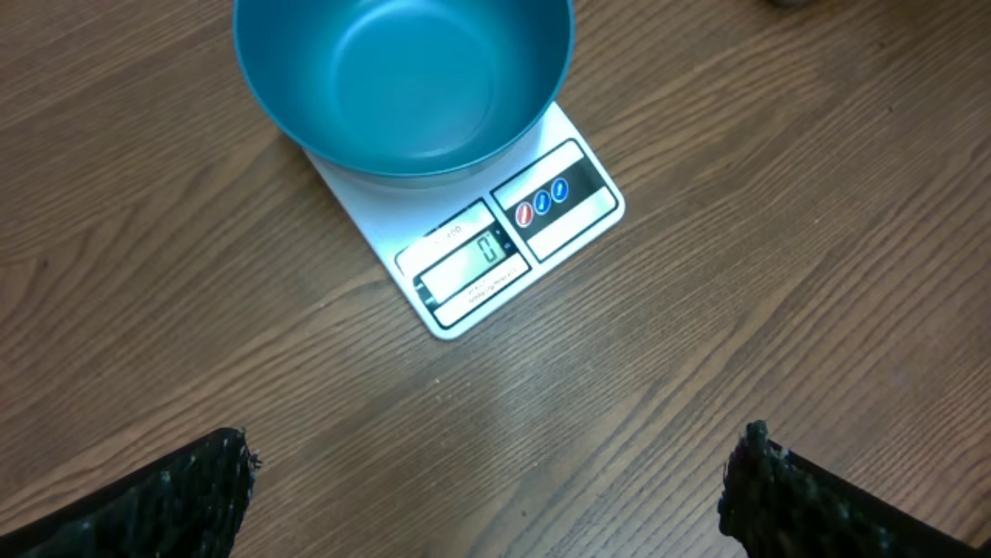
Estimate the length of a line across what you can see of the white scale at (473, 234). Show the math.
Physical size ≈ 15.1 cm
Edge pixels: (375, 251), (567, 117)
Apparent size = √((567 - 375)² + (251 - 117)²) = 234 px
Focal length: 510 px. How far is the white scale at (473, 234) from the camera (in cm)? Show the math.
Depth = focal length · physical size / apparent size = 510 · 15.1 / 234 = 32.9 cm
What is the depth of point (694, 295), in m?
0.339
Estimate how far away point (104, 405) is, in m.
0.300
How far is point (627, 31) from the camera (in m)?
0.370
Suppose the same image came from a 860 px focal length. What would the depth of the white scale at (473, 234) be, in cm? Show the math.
Depth = focal length · physical size / apparent size = 860 · 15.1 / 234 = 55.5 cm
